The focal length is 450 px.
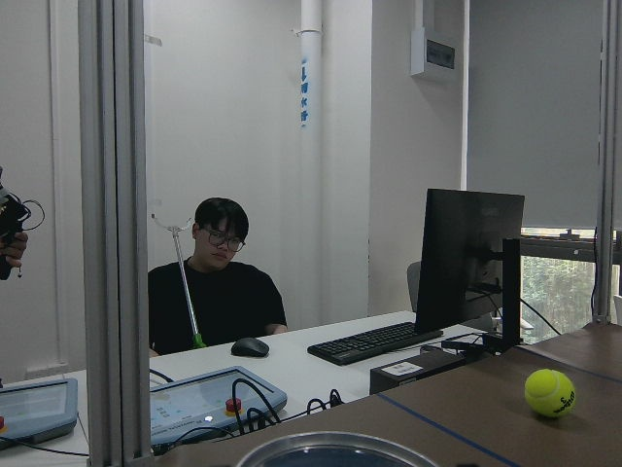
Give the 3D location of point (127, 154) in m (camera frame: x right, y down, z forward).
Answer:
(-0.200, -0.089, 0.492)

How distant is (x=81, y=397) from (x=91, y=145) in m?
0.694

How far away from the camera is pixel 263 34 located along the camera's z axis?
275.2cm

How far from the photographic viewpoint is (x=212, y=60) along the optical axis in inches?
102.05

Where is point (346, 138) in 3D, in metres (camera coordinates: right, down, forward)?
(0.199, -0.544, 2.536)

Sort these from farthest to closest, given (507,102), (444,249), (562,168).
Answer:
(507,102)
(562,168)
(444,249)

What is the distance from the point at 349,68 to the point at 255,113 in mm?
632

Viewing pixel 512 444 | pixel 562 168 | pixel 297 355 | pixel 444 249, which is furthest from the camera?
pixel 562 168

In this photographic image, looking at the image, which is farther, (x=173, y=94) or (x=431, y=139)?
(x=431, y=139)

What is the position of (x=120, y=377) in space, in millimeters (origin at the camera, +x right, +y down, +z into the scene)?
(-209, 155, 492)

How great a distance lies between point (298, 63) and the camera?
2.888 metres

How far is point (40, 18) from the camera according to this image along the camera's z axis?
2128mm

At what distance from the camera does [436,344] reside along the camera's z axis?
4.254 feet

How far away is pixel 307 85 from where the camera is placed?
8.506ft

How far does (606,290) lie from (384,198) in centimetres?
141.4

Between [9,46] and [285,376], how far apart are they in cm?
205.3

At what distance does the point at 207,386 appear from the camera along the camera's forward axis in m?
0.946

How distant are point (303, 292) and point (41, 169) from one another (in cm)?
152.5

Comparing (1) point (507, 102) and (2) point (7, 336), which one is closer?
(2) point (7, 336)

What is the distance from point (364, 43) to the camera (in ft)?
7.928

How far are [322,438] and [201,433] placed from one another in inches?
12.94

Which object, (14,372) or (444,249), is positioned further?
(14,372)

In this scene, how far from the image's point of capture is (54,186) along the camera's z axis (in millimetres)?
2183
